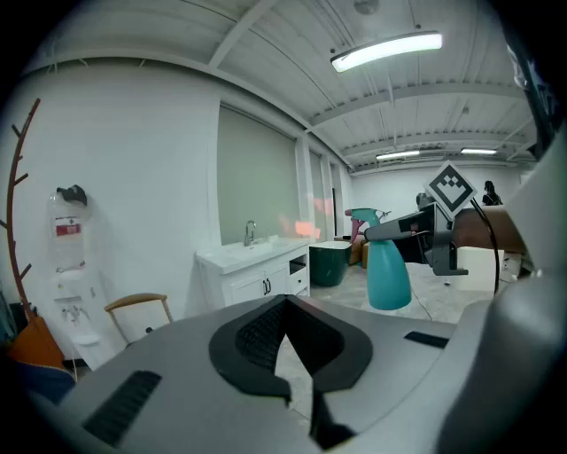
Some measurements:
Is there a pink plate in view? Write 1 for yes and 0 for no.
0

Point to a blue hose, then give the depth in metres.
Not in view.

